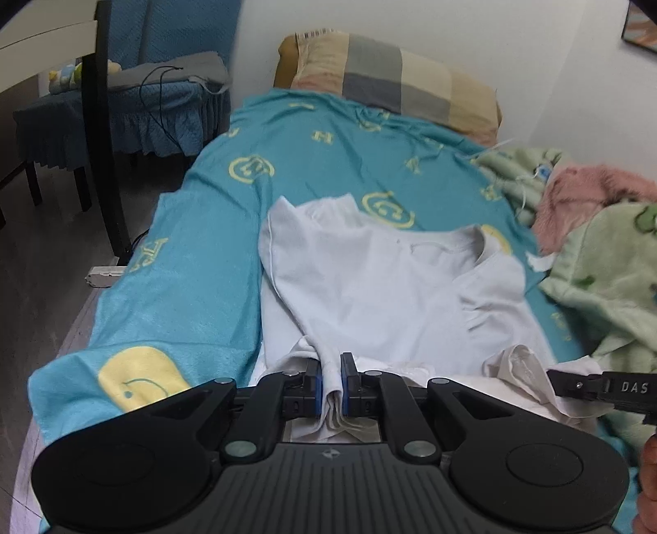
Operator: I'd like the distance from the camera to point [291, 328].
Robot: 7.8 inches
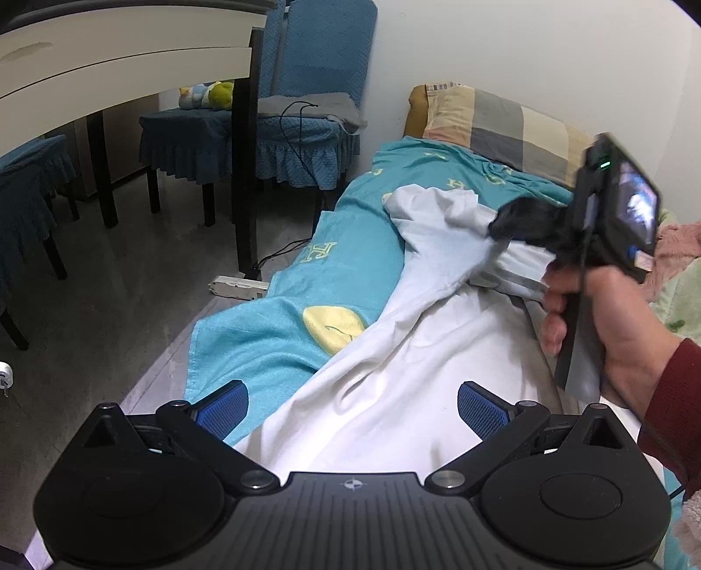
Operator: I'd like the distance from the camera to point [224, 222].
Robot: 44.3 inches
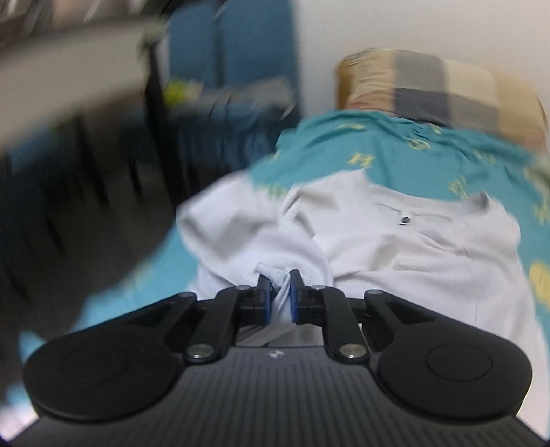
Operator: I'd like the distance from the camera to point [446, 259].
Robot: 6.5 inches
